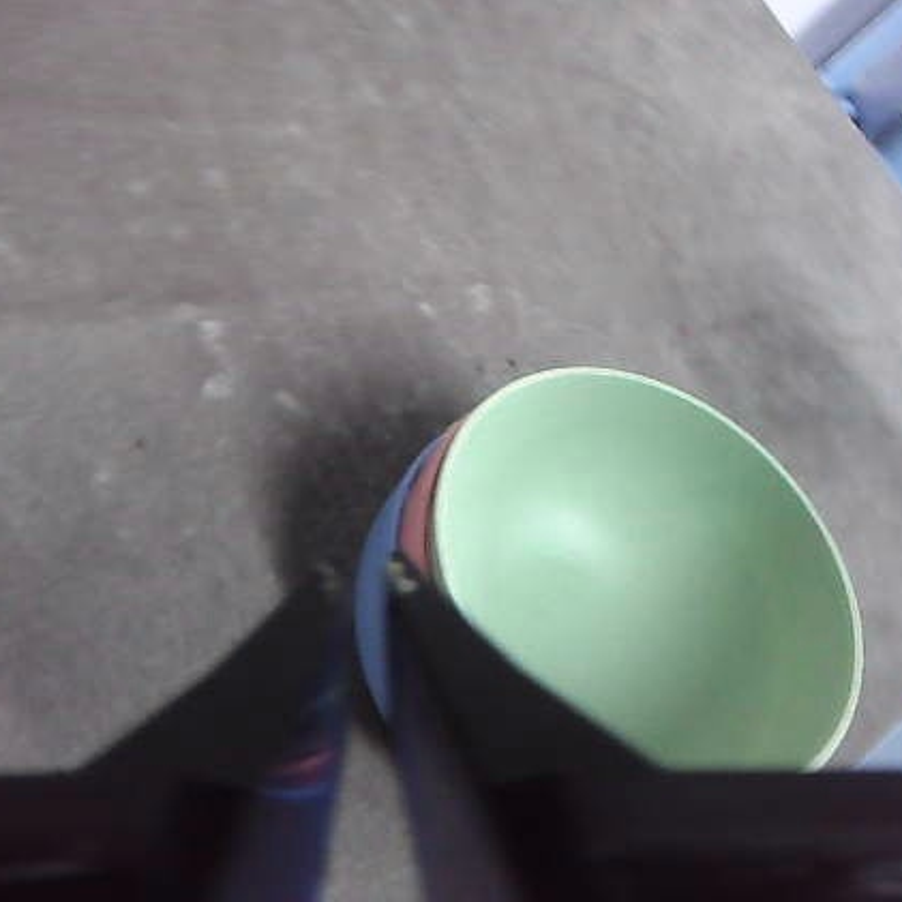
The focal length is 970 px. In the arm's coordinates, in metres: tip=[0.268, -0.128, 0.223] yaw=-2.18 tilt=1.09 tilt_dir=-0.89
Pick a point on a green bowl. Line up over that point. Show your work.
Green bowl: pixel (639, 573)
Where the gripper would land: (22, 886)
Offset right in the image ≈ 0.208 m
Offset up in the image ≈ 0.125 m
Image right, in the arm's axes = (cos(yaw), sin(yaw)) = (cos(-2.18), sin(-2.18)) = (-0.572, -0.820)
Image up, in the arm's axes = (-sin(yaw), cos(yaw)) = (0.820, -0.572)
Move = offset right × image right + offset up × image up = 0.208 × (-0.572, -0.820) + 0.125 × (0.820, -0.572) = (-0.016, -0.242) m
New position = tip + move = (0.268, -0.128) + (-0.016, -0.242) = (0.252, -0.370) m
Distance to move = √((-0.016)² + (-0.242)²) = 0.243 m
Lined up already (within 0.02 m)? 0.243 ≥ 0.02, so no
